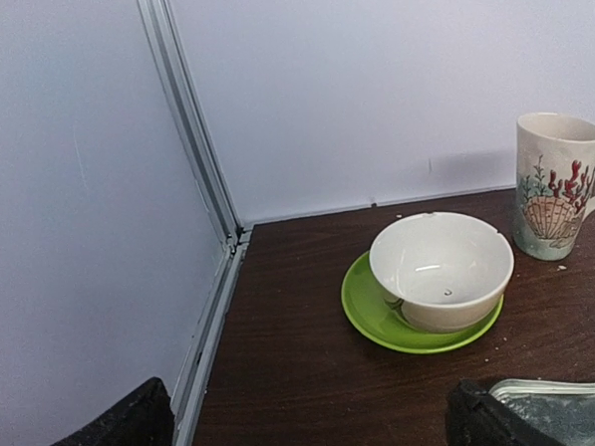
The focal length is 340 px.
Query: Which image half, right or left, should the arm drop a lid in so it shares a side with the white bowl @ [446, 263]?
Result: right
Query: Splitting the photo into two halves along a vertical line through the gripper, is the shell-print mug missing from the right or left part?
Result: left
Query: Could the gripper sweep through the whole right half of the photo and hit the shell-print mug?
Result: yes
